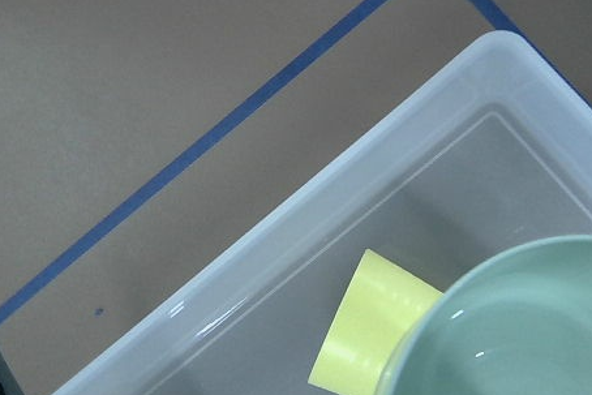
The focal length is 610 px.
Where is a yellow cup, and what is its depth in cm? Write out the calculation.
Location: (385, 300)
Edges: (342, 393), (404, 270)
Span in pixels = √((404 − 342)² + (393 − 270)²) = 138 px
Real span ≈ 6.8 cm
Depth = focal length × real span ÷ span in pixels = 610 × 6.8 ÷ 138 = 30.1 cm
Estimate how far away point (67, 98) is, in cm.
42.9
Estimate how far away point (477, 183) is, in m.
0.354
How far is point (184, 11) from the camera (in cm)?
41.5
